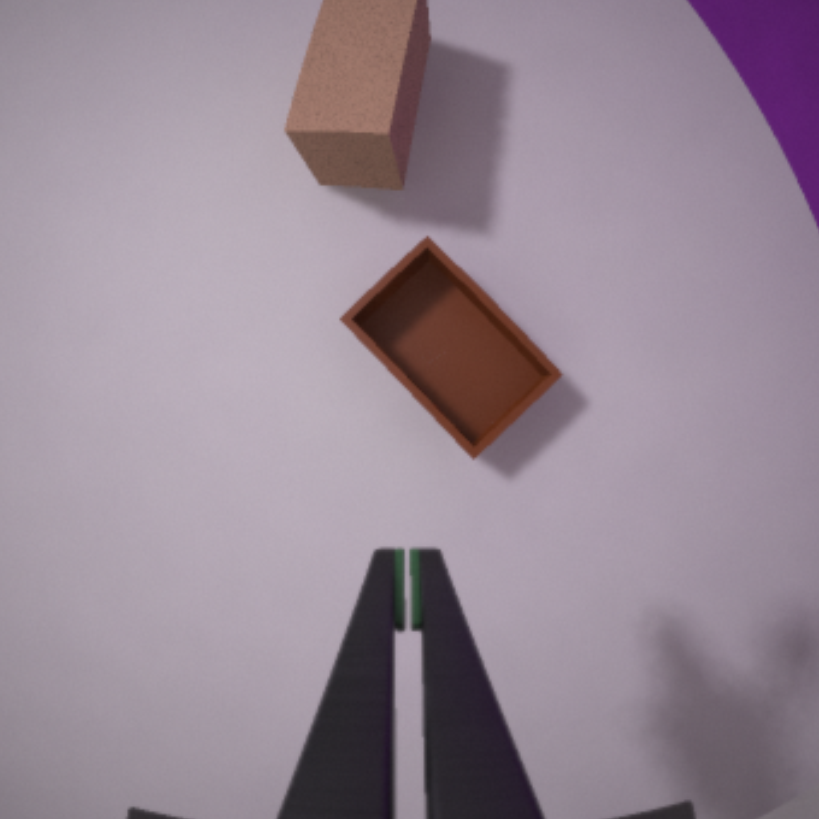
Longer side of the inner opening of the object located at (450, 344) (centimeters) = 9.1
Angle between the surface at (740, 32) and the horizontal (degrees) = 90
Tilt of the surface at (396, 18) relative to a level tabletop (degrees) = 0
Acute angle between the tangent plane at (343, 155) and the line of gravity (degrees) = 0
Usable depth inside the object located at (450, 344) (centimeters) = 2.7
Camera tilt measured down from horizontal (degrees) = 85
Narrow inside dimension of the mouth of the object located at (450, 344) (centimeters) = 5.4
